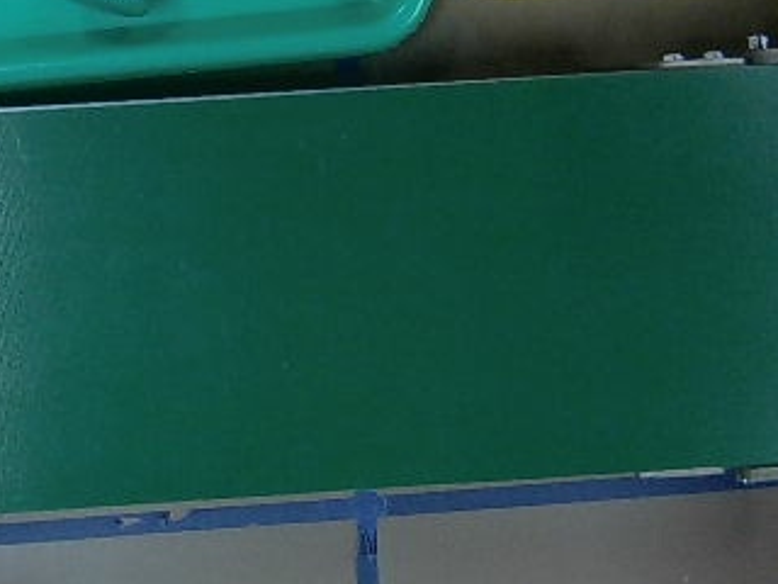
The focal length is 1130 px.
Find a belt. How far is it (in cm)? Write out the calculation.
Position in the image: (173, 319)
Opposite edges: (185, 101), (211, 497)
Size in the image = √((211 − 185)² + (497 − 101)²) = 397 px
Real size ≈ 14.5 cm
Distance from the camera = focal length × real size ÷ size in the image = 1130 × 14.5 ÷ 397 = 41.3 cm
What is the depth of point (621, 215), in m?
0.405
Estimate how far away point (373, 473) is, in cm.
42.1
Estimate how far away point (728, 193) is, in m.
0.404
